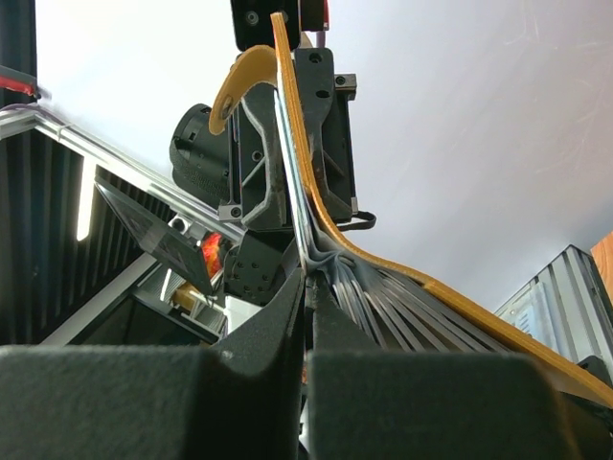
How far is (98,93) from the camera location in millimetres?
730

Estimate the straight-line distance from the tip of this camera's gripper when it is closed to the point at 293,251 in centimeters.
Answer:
20.2

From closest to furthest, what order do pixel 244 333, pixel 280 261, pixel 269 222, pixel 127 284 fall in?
pixel 244 333 < pixel 269 222 < pixel 280 261 < pixel 127 284

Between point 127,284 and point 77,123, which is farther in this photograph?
point 127,284

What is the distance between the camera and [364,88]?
579 mm

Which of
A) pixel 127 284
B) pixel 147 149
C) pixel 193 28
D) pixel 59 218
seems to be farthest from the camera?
pixel 127 284

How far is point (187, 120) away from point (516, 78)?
1.379ft

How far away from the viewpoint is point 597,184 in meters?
0.538

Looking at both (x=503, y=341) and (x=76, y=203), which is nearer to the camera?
(x=503, y=341)

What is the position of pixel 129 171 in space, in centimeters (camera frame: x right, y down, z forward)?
(-32.8, -11.0, 78.1)

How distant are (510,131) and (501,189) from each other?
8.7 cm

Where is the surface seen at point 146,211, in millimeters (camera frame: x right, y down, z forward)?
(-250, -29, 656)

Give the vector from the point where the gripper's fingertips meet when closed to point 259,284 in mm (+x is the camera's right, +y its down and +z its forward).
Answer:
(-40, 27, 197)

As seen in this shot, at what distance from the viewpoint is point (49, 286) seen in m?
3.523

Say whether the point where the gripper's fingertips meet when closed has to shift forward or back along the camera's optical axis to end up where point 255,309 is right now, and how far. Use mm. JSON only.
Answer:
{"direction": "forward", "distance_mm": 220}

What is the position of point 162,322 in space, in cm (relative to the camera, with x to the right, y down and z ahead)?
(-148.0, 95.3, 431.8)

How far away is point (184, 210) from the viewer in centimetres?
77.9

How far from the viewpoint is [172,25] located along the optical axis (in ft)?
2.017

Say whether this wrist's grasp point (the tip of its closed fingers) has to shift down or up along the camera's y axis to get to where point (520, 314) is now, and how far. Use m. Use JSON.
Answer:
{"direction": "down", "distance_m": 0.112}

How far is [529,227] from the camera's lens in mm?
604

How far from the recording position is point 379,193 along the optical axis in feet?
2.154

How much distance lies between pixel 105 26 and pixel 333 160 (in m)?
0.600

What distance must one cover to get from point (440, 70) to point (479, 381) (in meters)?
0.573

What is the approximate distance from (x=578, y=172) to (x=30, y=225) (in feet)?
11.029

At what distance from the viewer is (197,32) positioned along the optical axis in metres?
0.607

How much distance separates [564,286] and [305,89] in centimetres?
52.3
